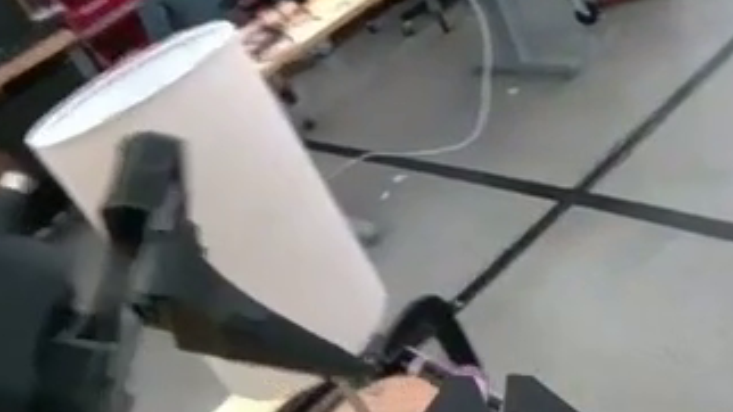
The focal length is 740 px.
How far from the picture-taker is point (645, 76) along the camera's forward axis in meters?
2.90

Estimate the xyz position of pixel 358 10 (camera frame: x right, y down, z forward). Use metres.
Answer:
(-0.021, -0.650, 2.553)

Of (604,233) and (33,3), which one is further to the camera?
(33,3)

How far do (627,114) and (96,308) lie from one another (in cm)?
272.0

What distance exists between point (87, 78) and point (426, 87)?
1.84m

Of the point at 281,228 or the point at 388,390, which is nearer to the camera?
the point at 281,228

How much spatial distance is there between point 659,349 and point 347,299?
1419mm

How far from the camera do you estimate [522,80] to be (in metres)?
3.39

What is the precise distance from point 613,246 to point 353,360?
2018 millimetres

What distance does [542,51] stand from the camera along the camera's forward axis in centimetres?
344.5

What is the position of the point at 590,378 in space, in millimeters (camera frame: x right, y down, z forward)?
(559, 430, 1767)

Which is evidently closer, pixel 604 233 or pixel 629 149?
pixel 604 233

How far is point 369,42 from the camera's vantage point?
4907 millimetres

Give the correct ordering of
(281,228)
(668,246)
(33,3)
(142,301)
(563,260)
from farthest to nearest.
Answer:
(33,3)
(563,260)
(668,246)
(281,228)
(142,301)

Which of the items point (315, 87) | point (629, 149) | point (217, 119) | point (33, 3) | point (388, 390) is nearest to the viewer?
point (217, 119)

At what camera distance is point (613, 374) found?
1749 mm

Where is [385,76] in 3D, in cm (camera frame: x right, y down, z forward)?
(11.7, -72.1, 424.5)

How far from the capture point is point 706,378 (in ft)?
5.26

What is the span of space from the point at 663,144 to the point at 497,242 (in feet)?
2.15

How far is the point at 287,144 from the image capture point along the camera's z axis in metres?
0.53

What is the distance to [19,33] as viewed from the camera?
4149 millimetres

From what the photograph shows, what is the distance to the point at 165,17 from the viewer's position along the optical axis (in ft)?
12.19

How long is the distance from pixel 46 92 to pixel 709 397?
12.004 ft
